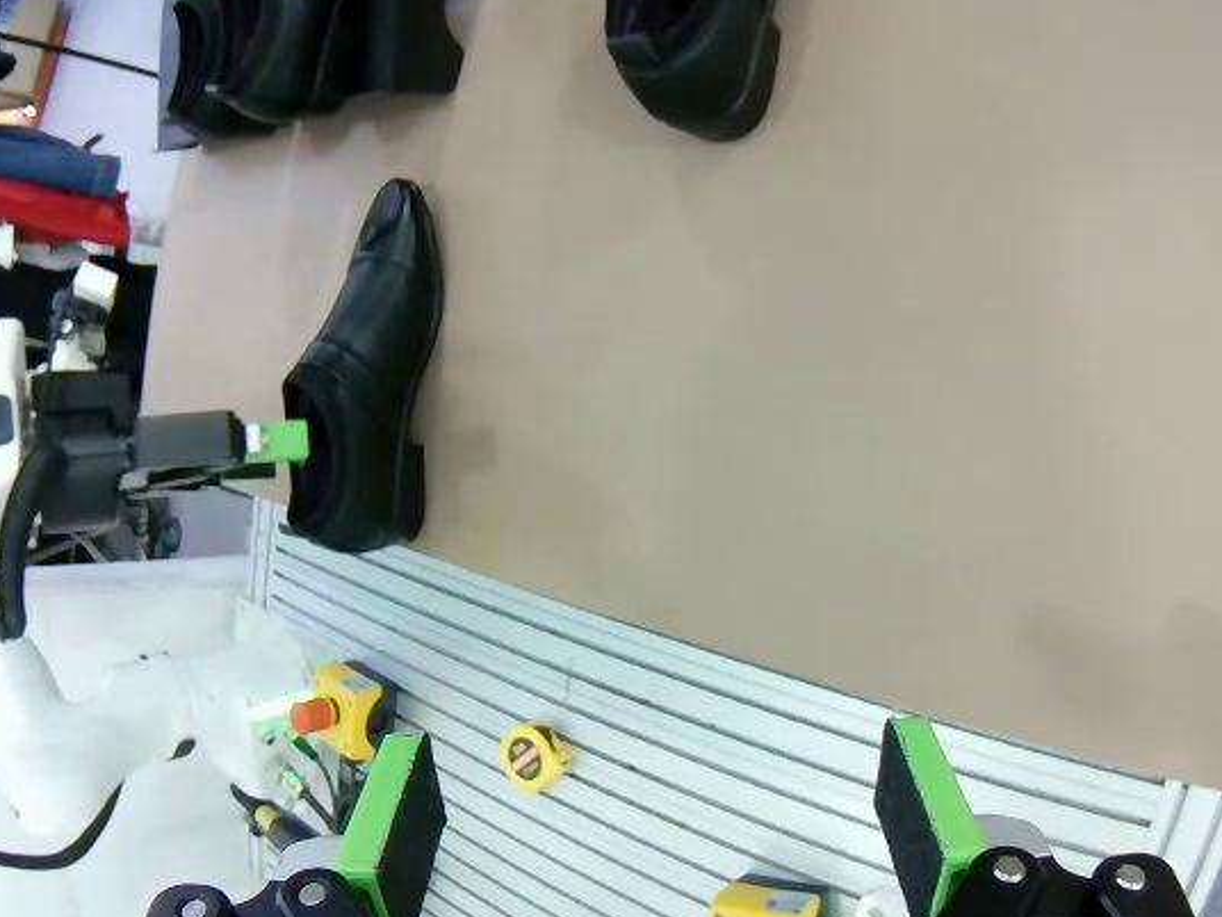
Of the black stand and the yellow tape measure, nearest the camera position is the black stand.
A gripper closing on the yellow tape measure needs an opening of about 6.2 centimeters.
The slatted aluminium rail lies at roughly 64.3 centimeters from the camera.
